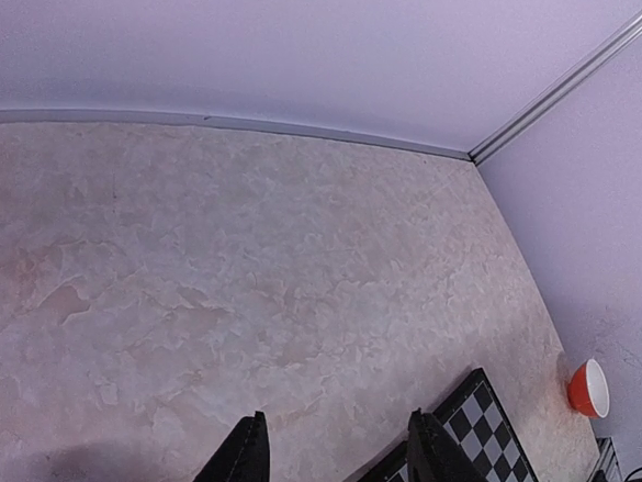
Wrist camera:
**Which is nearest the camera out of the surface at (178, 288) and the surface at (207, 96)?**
surface at (178, 288)

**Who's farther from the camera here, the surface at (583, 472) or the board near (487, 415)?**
surface at (583, 472)

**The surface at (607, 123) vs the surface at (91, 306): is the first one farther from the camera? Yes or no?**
yes

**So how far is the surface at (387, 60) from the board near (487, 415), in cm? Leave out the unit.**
48.6

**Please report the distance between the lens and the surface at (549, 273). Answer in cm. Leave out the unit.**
74.5

